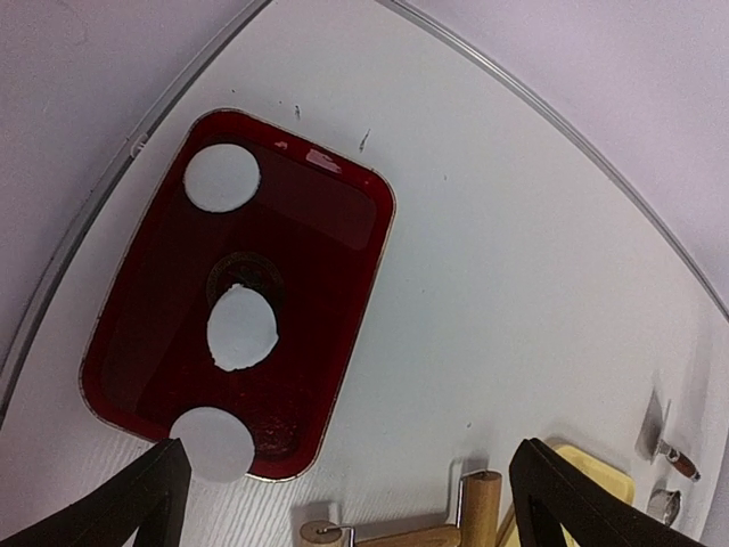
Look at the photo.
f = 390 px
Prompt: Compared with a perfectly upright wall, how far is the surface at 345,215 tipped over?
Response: Approx. 89°

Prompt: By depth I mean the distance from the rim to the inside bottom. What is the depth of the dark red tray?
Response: Approx. 1.4 centimeters

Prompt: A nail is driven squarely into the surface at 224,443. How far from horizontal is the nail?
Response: Approx. 61°

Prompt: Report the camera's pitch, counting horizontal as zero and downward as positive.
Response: Approx. 67°

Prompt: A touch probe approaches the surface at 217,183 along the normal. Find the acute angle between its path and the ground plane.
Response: Approx. 84°

